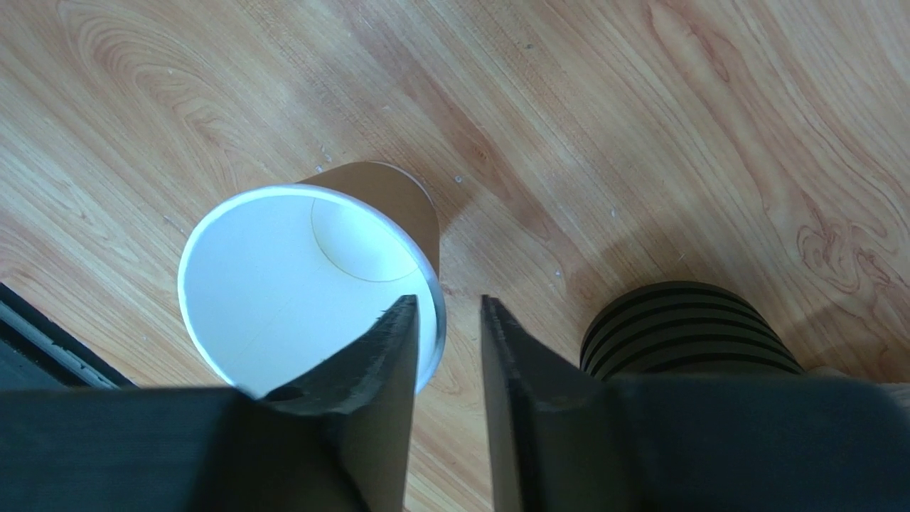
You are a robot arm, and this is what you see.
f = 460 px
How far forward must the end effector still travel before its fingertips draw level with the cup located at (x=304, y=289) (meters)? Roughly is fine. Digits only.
0.04
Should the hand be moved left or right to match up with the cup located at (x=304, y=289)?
left
